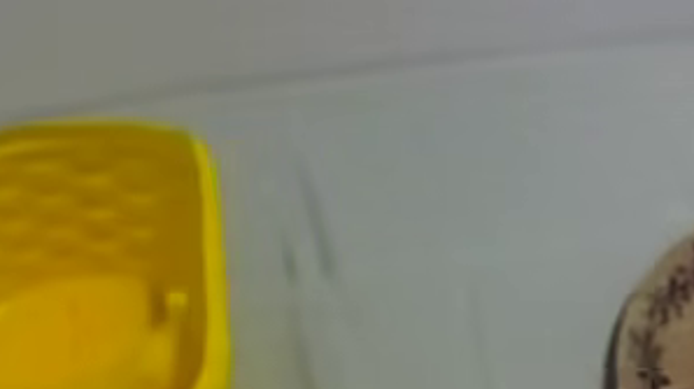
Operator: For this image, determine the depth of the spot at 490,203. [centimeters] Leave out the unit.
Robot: 58.2
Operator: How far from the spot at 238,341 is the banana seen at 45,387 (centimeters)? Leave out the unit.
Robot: 11.2
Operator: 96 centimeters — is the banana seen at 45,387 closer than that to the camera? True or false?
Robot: true
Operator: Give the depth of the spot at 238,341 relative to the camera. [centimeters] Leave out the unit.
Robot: 50.4
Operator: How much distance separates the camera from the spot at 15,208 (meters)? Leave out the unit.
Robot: 0.480
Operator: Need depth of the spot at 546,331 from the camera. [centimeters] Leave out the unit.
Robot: 50.2
